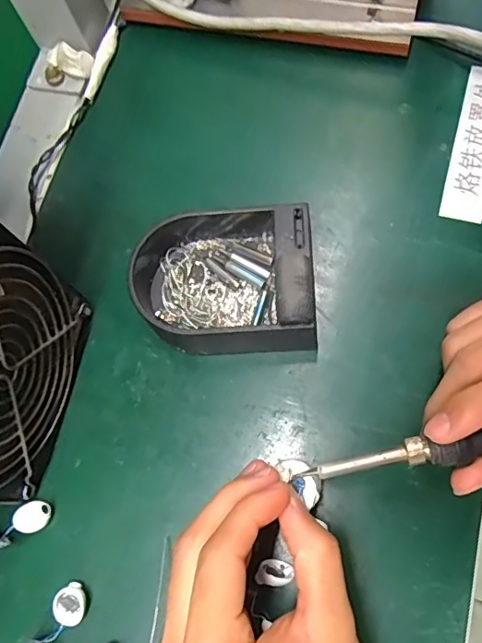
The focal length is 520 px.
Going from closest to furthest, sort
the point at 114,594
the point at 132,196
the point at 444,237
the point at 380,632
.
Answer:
the point at 380,632, the point at 114,594, the point at 444,237, the point at 132,196

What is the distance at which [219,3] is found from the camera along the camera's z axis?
0.380m

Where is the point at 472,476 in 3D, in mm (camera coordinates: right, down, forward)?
(106, 71, 221)

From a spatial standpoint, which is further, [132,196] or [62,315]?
[132,196]

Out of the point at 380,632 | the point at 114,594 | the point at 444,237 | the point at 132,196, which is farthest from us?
the point at 132,196

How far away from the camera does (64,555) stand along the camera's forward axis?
0.897ft

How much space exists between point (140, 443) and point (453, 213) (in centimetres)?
23.0

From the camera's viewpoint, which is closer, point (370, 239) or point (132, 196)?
point (370, 239)

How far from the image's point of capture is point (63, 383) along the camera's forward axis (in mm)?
299

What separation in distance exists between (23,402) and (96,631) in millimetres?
122

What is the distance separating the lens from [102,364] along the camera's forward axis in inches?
12.13

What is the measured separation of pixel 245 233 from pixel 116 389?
119 mm

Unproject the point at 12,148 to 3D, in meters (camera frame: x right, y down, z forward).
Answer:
(-0.150, -0.113, 0.376)

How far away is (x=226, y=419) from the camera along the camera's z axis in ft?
0.939

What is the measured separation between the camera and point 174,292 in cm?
30.5

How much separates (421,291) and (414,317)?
1.7 cm

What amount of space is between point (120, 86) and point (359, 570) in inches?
13.69

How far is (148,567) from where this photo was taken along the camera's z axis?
265mm

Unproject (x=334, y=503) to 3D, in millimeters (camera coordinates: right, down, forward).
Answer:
(50, 97, 263)

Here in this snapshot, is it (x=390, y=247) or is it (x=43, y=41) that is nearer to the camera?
(x=390, y=247)

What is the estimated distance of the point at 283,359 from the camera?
294 mm

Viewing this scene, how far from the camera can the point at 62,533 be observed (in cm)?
27.8

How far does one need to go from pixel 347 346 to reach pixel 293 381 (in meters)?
0.037
